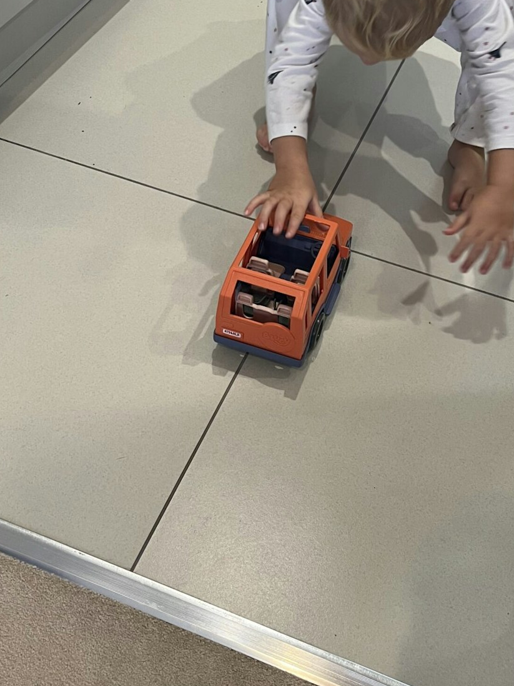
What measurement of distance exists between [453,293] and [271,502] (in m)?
0.36

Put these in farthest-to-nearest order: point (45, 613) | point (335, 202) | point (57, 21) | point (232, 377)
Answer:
point (57, 21), point (335, 202), point (232, 377), point (45, 613)

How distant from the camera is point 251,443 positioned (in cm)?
95

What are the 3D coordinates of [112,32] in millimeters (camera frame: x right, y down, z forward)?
(-230, -492, 1394)

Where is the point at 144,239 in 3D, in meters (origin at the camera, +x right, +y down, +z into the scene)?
(-0.14, -0.13, 1.12)

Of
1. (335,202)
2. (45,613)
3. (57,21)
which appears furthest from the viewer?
(57,21)

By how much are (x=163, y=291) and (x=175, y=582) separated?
1.16 ft

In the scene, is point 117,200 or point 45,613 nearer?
point 45,613

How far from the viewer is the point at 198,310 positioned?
106 cm

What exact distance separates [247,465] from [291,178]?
34cm

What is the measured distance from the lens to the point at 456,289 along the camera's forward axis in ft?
3.60

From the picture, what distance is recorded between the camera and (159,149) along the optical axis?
1.23 m

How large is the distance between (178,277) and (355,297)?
216 millimetres

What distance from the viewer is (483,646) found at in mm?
838

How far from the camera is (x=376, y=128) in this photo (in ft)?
4.20

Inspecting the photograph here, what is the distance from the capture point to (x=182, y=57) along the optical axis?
4.44 ft

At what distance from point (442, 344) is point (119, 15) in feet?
2.59

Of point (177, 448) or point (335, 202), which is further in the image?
point (335, 202)

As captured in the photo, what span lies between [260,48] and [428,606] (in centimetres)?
89

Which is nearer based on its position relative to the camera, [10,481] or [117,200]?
[10,481]

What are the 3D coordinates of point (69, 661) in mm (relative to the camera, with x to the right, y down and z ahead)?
(-162, 275, 817)

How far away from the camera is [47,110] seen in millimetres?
1270

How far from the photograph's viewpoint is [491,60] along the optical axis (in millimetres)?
1014
